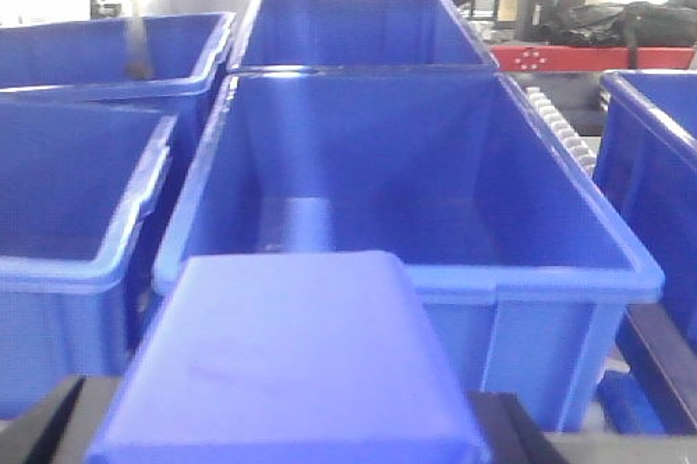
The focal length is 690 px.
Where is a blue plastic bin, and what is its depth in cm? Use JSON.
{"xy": [437, 170], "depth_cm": 89.8}
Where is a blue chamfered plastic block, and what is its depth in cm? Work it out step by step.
Pixel: (289, 463)
Edge pixels: (89, 450), (487, 450)
Size in the image = 487 - 89 = 398 px
Actual size ~ 4.2 cm
Depth = focal length * actual size / size in the image = 690 * 4.2 / 398 = 7.3 cm
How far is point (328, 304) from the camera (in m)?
0.101
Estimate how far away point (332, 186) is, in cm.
92.3
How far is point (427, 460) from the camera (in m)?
0.071
